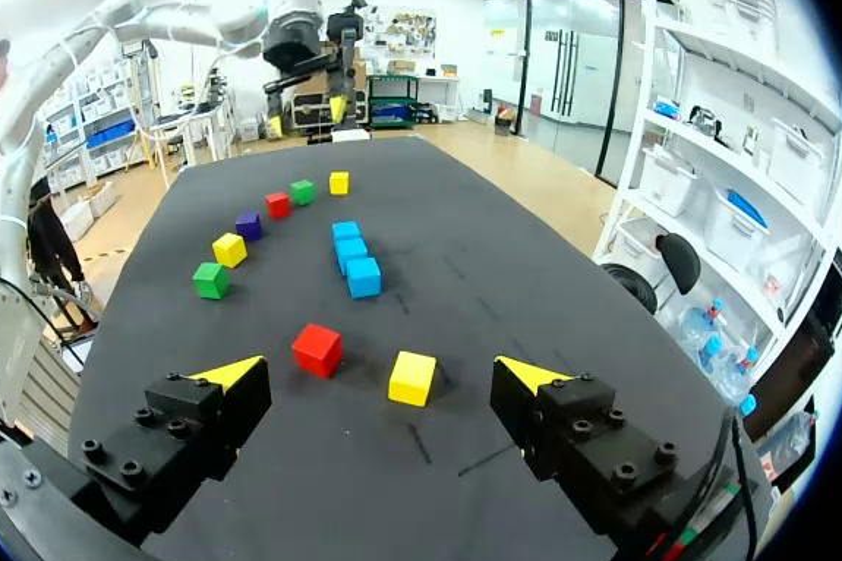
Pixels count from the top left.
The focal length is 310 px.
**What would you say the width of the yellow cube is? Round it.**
Around 0.03 meters across.

